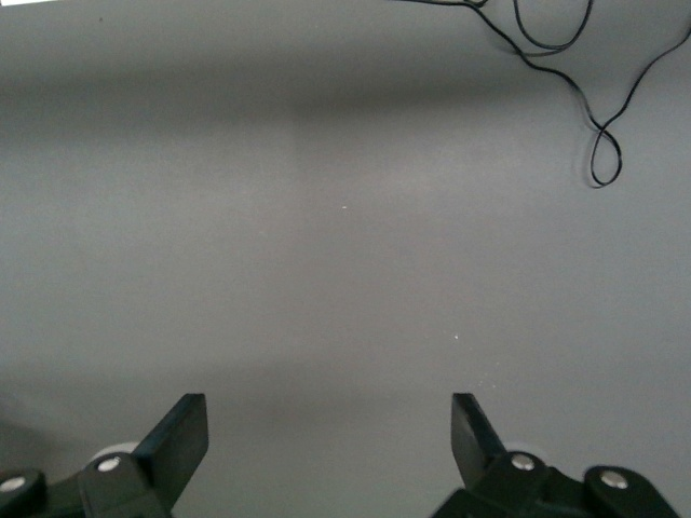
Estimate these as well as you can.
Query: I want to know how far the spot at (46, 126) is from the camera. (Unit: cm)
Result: Its depth is about 57.6 centimeters.
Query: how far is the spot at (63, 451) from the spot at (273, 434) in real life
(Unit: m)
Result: 0.315 meters
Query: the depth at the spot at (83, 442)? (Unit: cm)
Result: It's 60.3 centimeters away.
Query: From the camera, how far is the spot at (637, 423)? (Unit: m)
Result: The spot at (637, 423) sits about 0.557 meters away.
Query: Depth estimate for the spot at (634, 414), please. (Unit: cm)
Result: The depth is 55.6 centimeters.
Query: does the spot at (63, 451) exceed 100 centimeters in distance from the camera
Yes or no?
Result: No
